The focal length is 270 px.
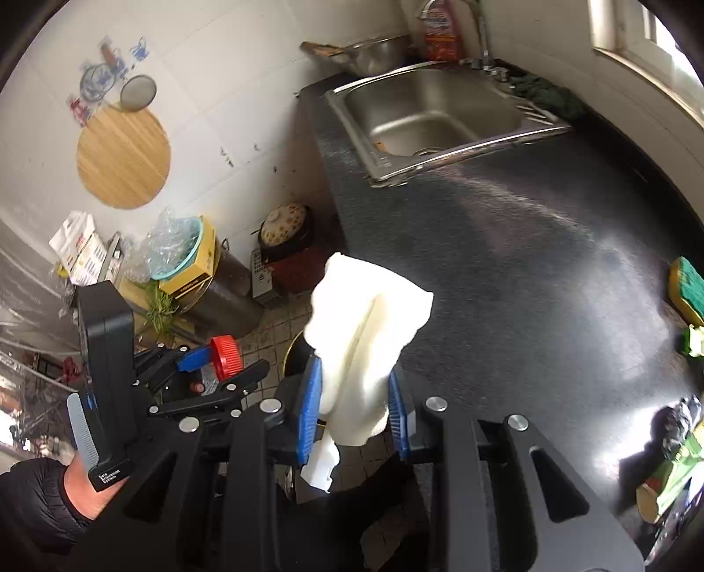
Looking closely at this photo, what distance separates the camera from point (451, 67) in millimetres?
514

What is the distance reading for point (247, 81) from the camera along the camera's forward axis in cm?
66.7

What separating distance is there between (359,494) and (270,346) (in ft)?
2.678

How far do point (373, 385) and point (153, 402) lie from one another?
152mm

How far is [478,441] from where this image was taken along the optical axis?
0.212 ft

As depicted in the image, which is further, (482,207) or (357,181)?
(357,181)

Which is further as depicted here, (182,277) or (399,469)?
(182,277)

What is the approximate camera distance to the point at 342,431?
0.114 meters

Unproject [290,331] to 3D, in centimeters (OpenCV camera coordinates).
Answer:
(-29.6, 20.4, 123.1)

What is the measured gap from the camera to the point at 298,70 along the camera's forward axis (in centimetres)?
68.4

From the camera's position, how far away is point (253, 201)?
1.115 meters

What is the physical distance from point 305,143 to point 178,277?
0.729 metres

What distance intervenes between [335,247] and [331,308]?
3.536ft

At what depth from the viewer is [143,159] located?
0.727 m

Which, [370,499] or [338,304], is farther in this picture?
[370,499]

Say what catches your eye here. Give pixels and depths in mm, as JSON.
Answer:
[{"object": "bench", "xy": [528, 282], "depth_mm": 237}, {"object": "white foam sheet", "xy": [365, 326], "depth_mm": 129}]

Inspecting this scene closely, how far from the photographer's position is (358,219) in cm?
34.8

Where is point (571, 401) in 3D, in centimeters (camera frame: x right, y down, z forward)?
(20.0, 10.4, 17.0)
